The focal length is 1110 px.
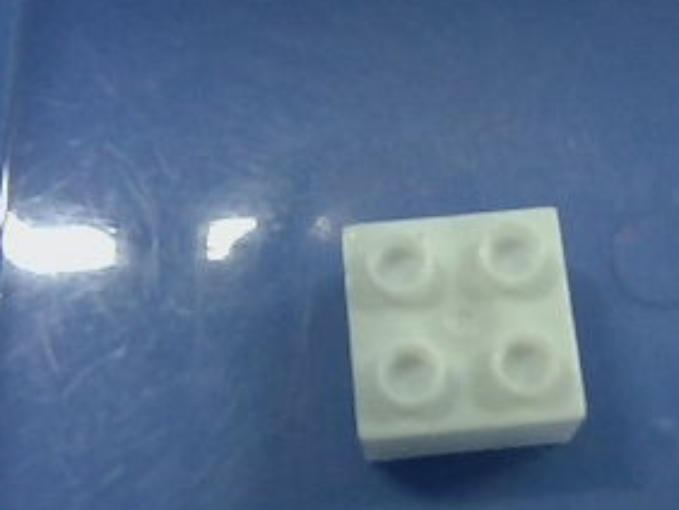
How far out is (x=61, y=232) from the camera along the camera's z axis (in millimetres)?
187

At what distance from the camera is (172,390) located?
0.176 meters

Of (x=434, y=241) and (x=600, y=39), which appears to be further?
(x=600, y=39)

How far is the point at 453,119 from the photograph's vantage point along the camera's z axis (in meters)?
0.188

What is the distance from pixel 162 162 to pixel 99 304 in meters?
0.026

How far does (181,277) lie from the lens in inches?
7.17

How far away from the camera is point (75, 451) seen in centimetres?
17.4

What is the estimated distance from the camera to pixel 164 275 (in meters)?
0.183

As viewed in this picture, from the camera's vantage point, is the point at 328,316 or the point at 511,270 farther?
the point at 328,316

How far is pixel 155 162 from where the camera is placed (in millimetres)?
189

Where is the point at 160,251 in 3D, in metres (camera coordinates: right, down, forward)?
(-0.029, 0.000, 0.184)

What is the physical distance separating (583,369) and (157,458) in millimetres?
67

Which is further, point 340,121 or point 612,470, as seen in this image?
point 340,121

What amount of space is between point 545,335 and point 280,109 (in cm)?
6.5

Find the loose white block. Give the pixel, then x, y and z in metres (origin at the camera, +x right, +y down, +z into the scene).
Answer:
(461, 333), at (0.017, 0.011, 0.154)

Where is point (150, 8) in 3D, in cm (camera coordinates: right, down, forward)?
(-3.2, -4.3, 19.9)

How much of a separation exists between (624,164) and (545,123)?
0.015 m

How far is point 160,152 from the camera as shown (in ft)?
0.624
